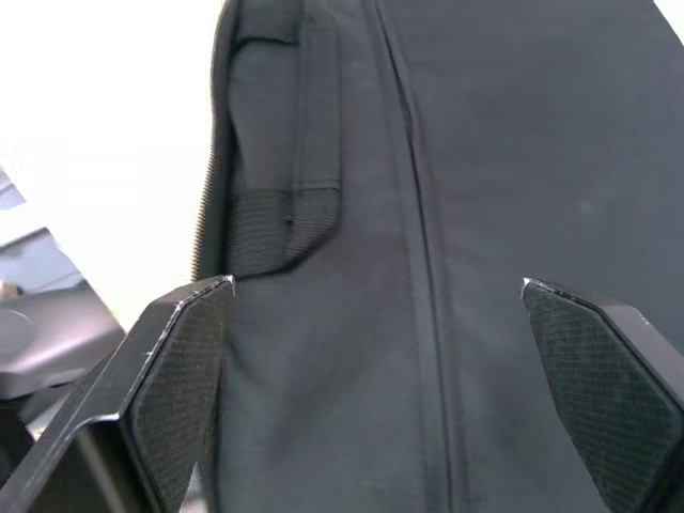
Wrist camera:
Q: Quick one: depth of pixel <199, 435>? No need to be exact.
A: The depth is 8 centimetres.
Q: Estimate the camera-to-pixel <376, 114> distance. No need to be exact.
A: Estimated at 22 centimetres.
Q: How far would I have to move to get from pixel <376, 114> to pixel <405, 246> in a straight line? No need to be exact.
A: It's about 8 centimetres.
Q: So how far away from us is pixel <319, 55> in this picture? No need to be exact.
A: Somewhere near 23 centimetres.
